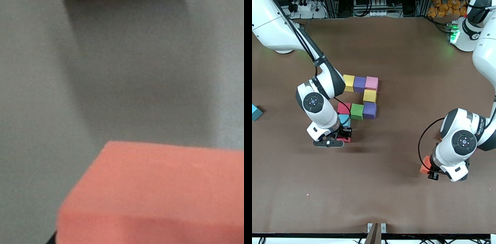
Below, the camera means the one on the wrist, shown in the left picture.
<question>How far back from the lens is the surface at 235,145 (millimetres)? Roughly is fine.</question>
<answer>247</answer>
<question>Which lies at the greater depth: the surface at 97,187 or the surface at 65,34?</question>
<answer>surface at 65,34</answer>
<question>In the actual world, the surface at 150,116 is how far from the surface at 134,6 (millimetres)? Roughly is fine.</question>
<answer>60</answer>
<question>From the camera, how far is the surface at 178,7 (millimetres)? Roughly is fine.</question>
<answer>230</answer>
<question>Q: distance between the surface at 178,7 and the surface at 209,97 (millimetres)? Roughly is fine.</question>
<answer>51</answer>
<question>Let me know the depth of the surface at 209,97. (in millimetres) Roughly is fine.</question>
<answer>242</answer>
